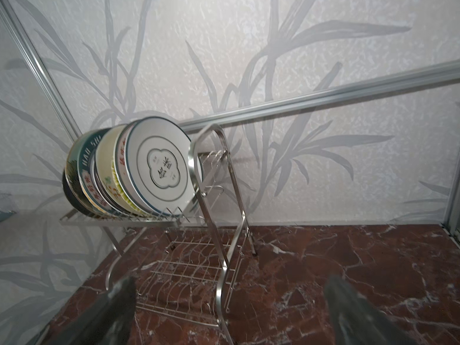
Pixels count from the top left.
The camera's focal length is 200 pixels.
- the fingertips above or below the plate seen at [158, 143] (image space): Below.
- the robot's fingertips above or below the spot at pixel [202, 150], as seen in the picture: Below.
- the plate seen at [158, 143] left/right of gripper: Left.
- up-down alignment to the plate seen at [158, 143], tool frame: Down 0.052 meters.
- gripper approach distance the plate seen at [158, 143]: 0.332 meters.
